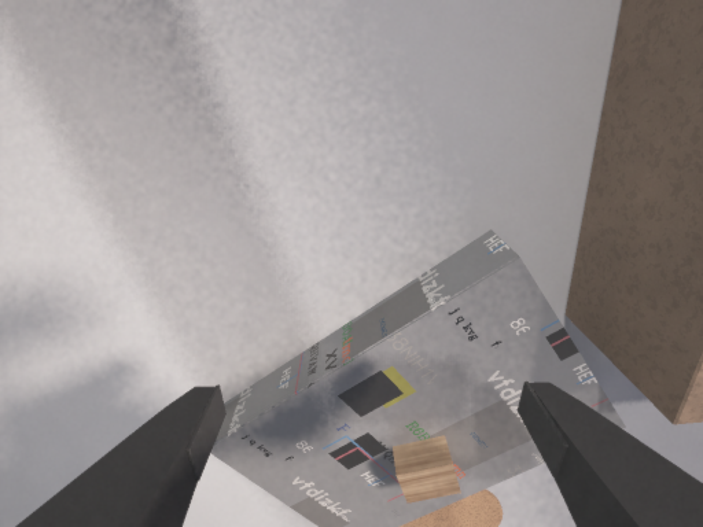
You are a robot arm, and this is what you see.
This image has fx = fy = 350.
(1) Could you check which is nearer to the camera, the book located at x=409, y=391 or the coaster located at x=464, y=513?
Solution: That's the book.
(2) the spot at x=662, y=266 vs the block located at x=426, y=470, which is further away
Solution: The block located at x=426, y=470, I'd say.
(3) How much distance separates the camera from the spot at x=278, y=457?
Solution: I'd say 22.5cm.
